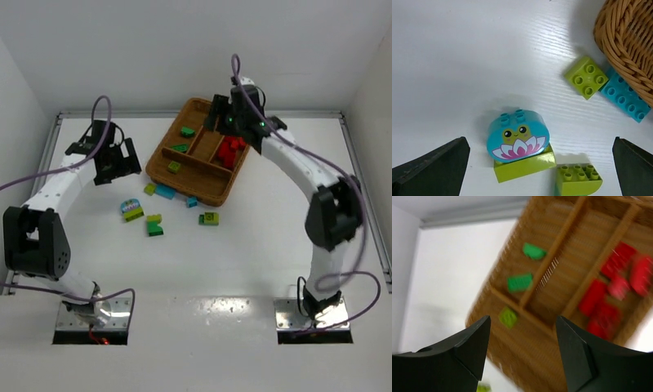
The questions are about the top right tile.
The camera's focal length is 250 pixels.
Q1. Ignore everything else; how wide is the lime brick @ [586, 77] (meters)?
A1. 0.038 m.

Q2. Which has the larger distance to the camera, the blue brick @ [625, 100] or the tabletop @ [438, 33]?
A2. The blue brick.

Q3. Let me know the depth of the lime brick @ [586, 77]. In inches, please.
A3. 10.2 in.

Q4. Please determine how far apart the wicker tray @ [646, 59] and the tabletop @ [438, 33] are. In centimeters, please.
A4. 21.2 cm.

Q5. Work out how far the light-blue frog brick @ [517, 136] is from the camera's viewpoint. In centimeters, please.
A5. 25.0 cm.

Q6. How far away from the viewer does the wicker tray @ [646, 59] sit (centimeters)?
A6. 27.5 cm.

